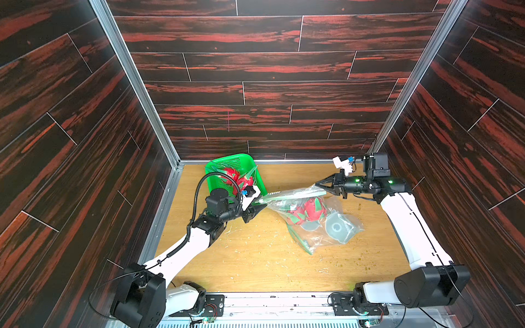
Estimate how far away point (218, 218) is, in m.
0.630
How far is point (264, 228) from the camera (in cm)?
96.6
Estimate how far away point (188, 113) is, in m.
0.997
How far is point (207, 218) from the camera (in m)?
0.641
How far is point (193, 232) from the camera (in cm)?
58.2
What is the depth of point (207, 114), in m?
1.010
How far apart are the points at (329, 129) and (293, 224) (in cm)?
55.4
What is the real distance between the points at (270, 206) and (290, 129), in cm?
49.1
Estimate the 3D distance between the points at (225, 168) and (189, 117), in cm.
31.0
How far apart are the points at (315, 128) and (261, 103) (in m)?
0.322
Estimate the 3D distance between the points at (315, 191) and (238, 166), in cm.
59.1
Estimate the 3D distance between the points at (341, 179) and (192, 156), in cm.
93.4
